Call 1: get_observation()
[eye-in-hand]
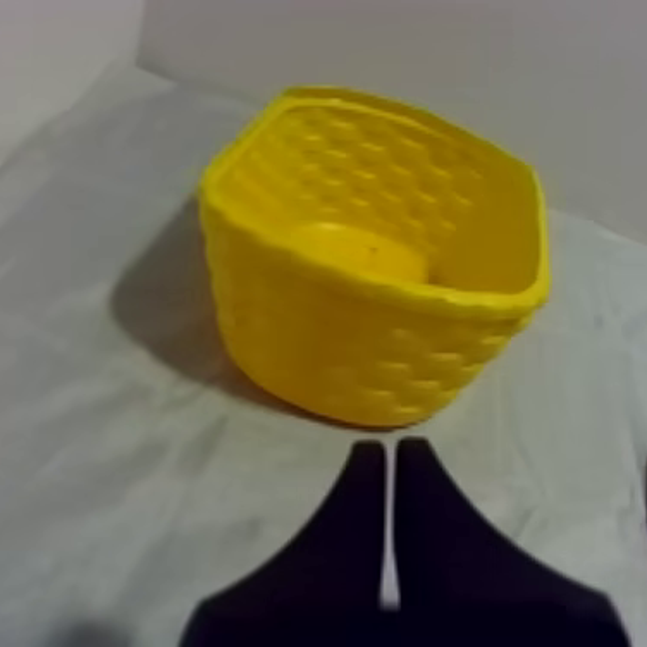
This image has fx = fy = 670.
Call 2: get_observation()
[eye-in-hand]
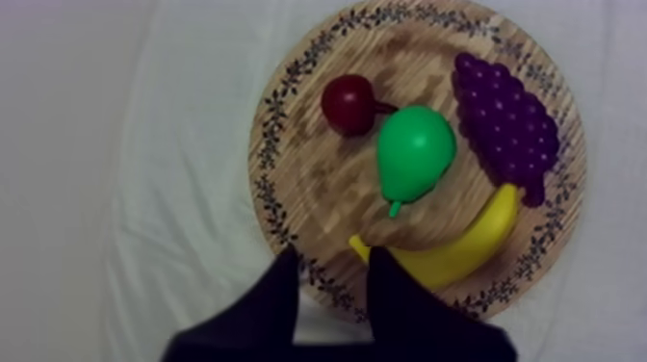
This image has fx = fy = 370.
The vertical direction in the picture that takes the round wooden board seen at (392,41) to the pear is down.
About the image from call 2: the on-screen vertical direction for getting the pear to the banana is down
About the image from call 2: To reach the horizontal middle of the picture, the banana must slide left.
